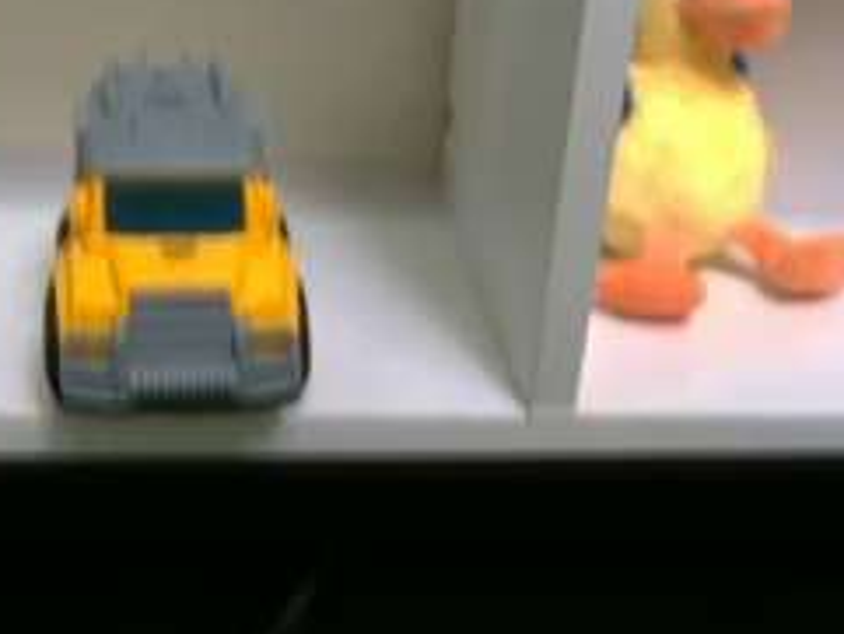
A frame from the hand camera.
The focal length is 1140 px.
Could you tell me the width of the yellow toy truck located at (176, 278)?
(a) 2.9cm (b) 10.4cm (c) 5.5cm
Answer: (c) 5.5cm
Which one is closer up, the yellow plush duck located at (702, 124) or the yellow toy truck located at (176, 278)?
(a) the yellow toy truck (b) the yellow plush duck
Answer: (a) the yellow toy truck
